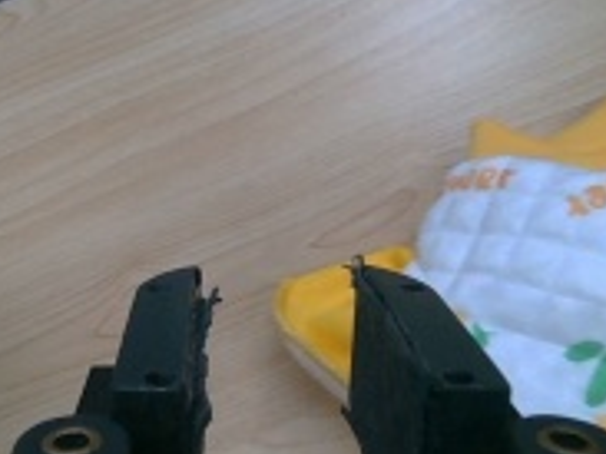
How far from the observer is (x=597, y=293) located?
16.6 cm

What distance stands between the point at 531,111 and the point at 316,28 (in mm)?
85

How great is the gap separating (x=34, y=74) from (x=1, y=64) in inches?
0.72

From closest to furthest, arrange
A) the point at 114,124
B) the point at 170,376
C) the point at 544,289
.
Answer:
1. the point at 170,376
2. the point at 544,289
3. the point at 114,124

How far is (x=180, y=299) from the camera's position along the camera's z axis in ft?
0.306

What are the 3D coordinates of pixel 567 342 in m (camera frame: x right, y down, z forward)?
(0.059, 0.027, 0.170)

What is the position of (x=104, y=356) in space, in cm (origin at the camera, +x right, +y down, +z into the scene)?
(-5.7, 3.7, 19.8)

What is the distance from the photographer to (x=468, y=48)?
26.3 cm

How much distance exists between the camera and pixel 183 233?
0.732 ft

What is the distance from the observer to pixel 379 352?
0.096 metres

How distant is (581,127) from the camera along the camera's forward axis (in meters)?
0.226

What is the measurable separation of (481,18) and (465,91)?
0.038m

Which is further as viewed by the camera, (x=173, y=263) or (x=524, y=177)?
(x=173, y=263)

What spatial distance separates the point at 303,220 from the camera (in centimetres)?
22.3

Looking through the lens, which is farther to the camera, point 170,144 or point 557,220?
point 170,144

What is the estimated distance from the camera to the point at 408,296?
9.8cm

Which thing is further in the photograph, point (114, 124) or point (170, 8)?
point (170, 8)

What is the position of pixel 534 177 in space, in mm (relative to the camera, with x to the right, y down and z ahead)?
(57, -12, 190)

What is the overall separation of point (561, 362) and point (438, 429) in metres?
0.101

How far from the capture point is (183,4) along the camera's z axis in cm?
29.6

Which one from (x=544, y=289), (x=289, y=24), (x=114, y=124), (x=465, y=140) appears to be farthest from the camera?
(x=289, y=24)

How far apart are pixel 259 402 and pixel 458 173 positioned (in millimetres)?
82
